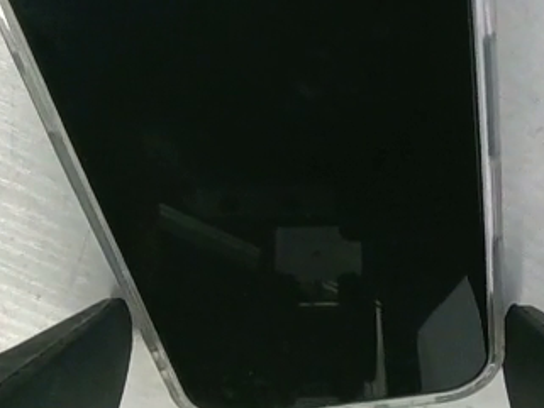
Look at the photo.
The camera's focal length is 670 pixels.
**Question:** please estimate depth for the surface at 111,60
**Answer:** I'd estimate 11.3 centimeters.

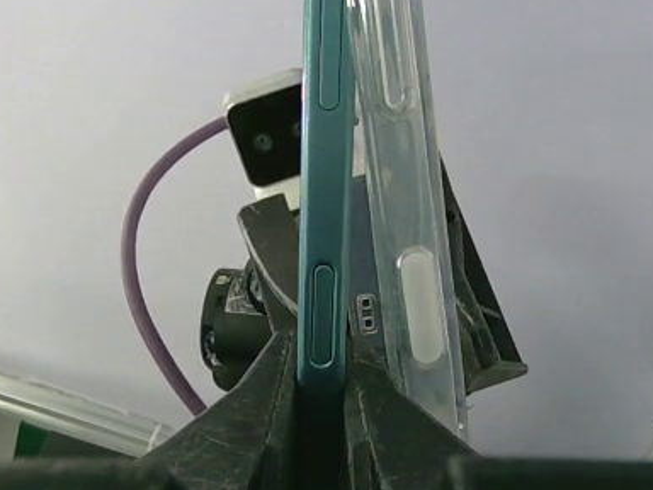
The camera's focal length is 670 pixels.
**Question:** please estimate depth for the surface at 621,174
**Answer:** I'd estimate 64.2 centimeters.

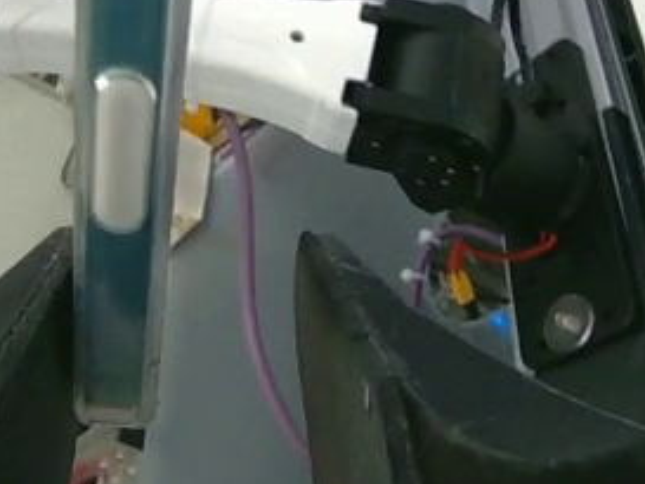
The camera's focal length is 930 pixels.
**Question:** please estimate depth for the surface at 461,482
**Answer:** I'd estimate 5.9 centimeters.

